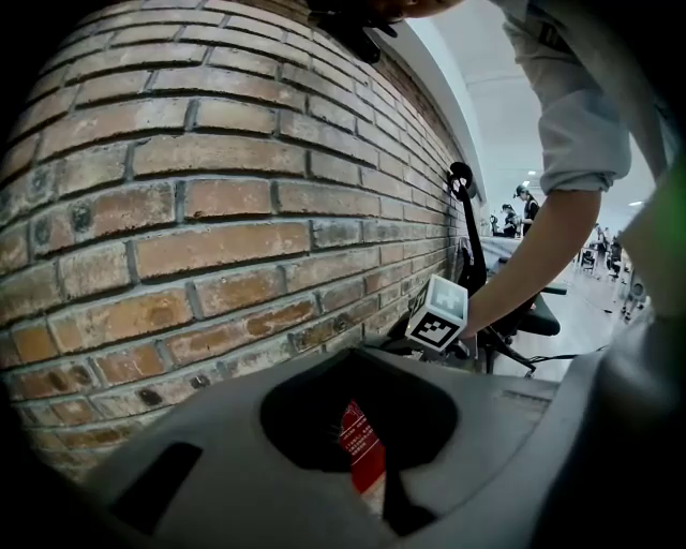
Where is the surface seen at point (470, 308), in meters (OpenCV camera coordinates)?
(0.195, 0.056, 0.212)

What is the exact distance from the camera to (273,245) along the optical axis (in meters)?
0.215

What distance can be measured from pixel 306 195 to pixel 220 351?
0.858ft

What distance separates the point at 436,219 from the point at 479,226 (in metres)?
2.234

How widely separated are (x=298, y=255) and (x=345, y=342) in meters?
0.229

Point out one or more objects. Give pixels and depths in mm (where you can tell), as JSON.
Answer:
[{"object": "brick wall", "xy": [213, 192], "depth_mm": 150}, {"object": "white ceiling", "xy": [504, 91]}]

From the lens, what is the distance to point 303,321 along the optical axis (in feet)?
0.880

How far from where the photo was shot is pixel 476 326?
204 mm

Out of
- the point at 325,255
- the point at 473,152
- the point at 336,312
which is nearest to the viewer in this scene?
the point at 325,255

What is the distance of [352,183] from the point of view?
293 millimetres

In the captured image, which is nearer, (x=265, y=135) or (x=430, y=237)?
(x=265, y=135)

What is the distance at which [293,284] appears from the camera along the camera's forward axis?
245mm

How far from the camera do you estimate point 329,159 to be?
24.9cm

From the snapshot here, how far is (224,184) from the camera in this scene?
15.6cm

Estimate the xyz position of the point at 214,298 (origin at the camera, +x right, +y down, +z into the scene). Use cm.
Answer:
(-16.3, 3.3, 17.0)

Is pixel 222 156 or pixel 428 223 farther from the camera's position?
pixel 428 223

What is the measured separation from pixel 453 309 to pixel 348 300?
7.93 inches

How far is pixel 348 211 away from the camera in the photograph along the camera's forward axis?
0.299 meters
